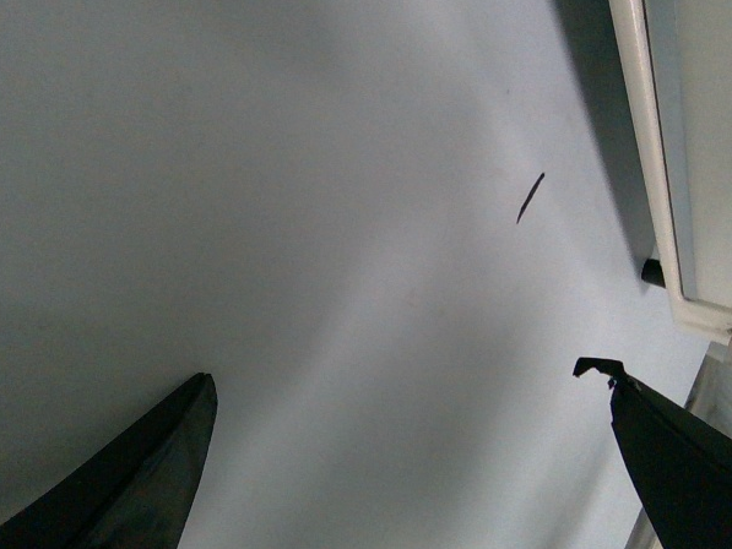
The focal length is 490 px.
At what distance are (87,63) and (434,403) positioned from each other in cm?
14.1

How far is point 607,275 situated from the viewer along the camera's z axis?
0.908ft

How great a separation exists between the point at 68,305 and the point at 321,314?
0.06 meters

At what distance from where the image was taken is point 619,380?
97 mm

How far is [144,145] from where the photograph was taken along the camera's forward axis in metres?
0.08

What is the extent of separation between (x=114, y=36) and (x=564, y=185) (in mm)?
174

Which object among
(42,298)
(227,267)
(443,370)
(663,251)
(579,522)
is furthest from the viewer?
(579,522)

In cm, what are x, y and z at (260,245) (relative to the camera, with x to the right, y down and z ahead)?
(-2.2, -0.6, 10.0)

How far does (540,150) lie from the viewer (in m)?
0.17

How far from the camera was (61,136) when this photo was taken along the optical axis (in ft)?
0.23

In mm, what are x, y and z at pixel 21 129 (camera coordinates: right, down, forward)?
(-48, -20, 67)

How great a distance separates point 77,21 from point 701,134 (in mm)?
171

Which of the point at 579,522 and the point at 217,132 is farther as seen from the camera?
the point at 579,522

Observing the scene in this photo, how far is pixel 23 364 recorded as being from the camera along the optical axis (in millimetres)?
75

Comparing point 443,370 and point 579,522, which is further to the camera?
point 579,522

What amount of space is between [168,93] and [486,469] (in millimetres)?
204

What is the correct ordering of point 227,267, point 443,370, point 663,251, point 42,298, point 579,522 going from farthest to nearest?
point 579,522
point 663,251
point 443,370
point 227,267
point 42,298

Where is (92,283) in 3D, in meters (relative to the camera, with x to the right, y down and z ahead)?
(-0.045, 0.002, 0.079)

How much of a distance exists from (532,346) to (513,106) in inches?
4.45

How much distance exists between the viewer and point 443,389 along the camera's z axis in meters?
0.17

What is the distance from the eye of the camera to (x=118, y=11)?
0.233ft

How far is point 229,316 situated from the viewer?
9.9 cm

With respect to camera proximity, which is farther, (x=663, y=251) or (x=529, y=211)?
(x=663, y=251)
